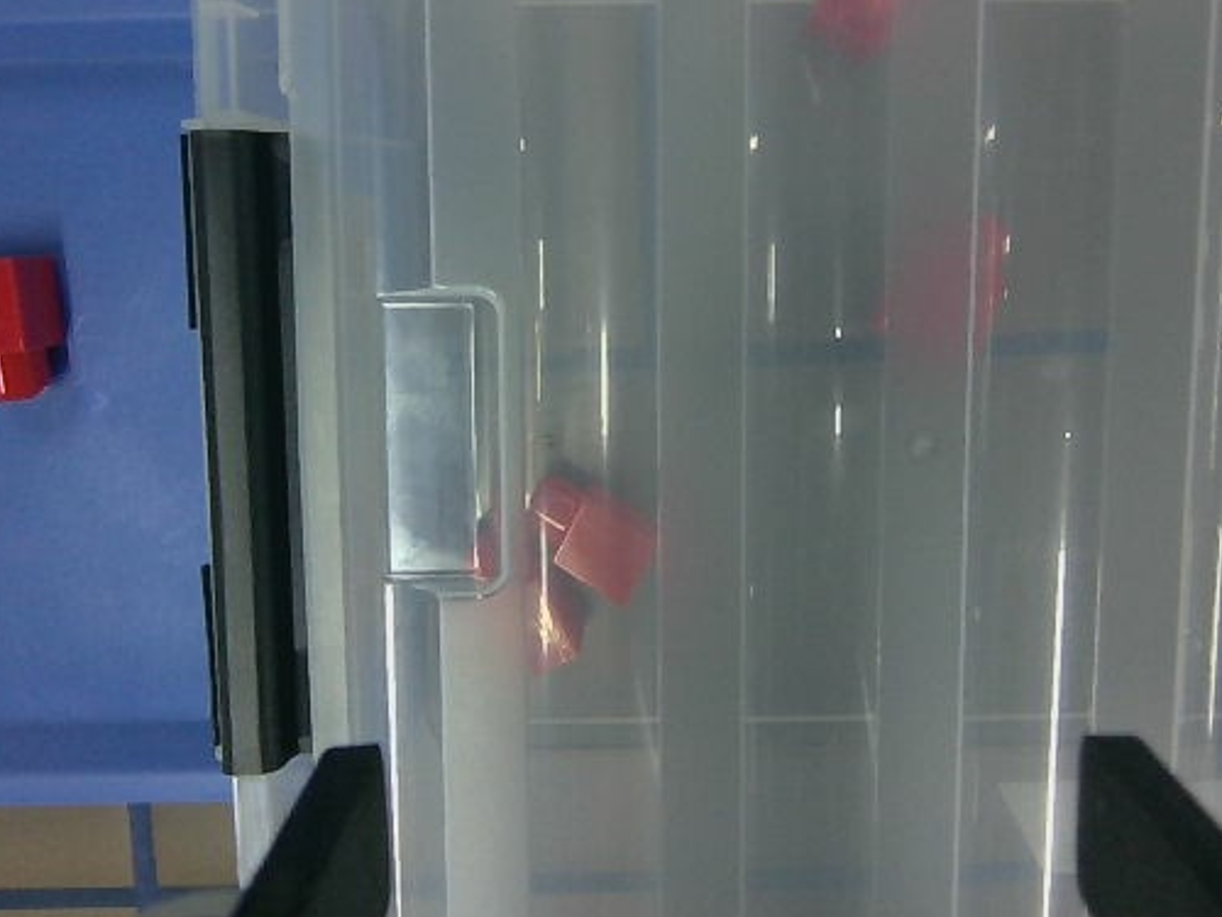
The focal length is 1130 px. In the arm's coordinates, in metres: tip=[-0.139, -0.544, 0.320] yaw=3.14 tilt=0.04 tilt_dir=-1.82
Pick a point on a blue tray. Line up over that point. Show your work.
Blue tray: at (25, 536)
Going straight down, the gripper lands at: (665, 436)
Offset right in the image ≈ -0.275 m
Offset up in the image ≈ -0.037 m
Image right, in the arm's axes = (cos(yaw), sin(yaw)) = (cos(3.14), sin(3.14)) = (-1.000, 0.002)
Image up, in the arm's axes = (-sin(yaw), cos(yaw)) = (-0.002, -1.000)
Move = offset right × image right + offset up × image up = -0.275 × (-1.000, 0.002) + (-0.037) × (-0.002, -1.000) = (0.275, 0.036) m
Target = tip + move = (-0.139, -0.544) + (0.275, 0.036) = (0.136, -0.508) m
Length of the move = √(0.275² + 0.036²) = 0.277 m
Lined up to begin with (within 0.02 m)? 0.277 ≥ 0.02, so no
